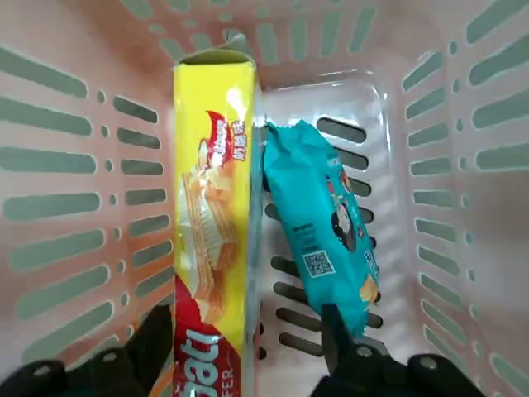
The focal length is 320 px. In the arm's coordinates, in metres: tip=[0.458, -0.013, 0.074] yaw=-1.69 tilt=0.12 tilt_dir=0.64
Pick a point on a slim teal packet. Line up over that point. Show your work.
Slim teal packet: pixel (317, 224)
Spot straight below the gripper: (248, 312)
Gap right in the image ≈ 0.035 m
Gap up in the image ≈ 0.041 m
Image right, in the arm's axes = (cos(yaw), sin(yaw)) = (cos(-1.69), sin(-1.69)) = (-0.119, -0.993)
Image up, in the arm's axes = (-sin(yaw), cos(yaw)) = (0.993, -0.119)
Move = gap right × image right + gap up × image up = 0.035 × (-0.119, -0.993) + 0.041 × (0.993, -0.119) = (0.037, -0.040) m
New position = tip + move = (0.458, -0.013) + (0.037, -0.040) = (0.495, -0.053) m
Distance to move = √(0.037² + (-0.040)²) = 0.054 m
Already lined up (within 0.02 m)? 0.054 ≥ 0.02, so no
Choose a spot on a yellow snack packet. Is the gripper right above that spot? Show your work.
Yellow snack packet: pixel (216, 216)
Spot straight below the gripper: (248, 312)
Gap right in the image ≈ -0.008 m
Gap up in the image ≈ 0.049 m
Image right, in the arm's axes = (cos(yaw), sin(yaw)) = (cos(-1.69), sin(-1.69)) = (-0.119, -0.993)
Image up, in the arm's axes = (-sin(yaw), cos(yaw)) = (0.993, -0.119)
Move = gap right × image right + gap up × image up = -0.008 × (-0.119, -0.993) + 0.049 × (0.993, -0.119) = (0.050, 0.002) m
New position = tip + move = (0.458, -0.013) + (0.050, 0.002) = (0.508, -0.011) m
Distance to move = √(0.050² + 0.002²) = 0.050 m
Lined up (within 0.02 m)? 0.050 ≥ 0.02, so no
